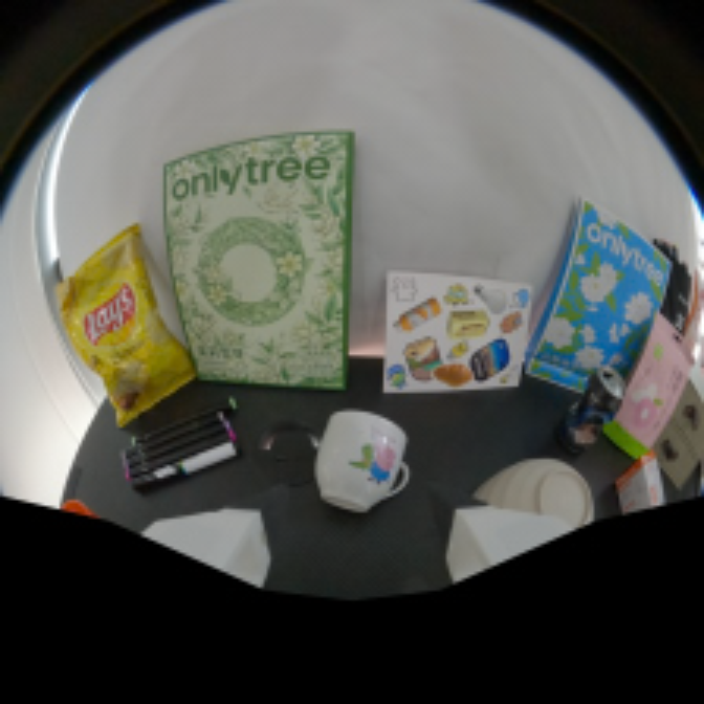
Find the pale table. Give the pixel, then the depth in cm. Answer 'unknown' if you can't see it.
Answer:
unknown
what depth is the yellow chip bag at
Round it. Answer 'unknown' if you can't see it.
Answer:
Its depth is about 24 centimetres.
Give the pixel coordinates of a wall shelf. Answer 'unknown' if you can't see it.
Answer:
unknown
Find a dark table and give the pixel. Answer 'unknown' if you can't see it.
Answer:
column 300, row 535
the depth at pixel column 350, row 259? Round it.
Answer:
Roughly 26 centimetres from the viewpoint.
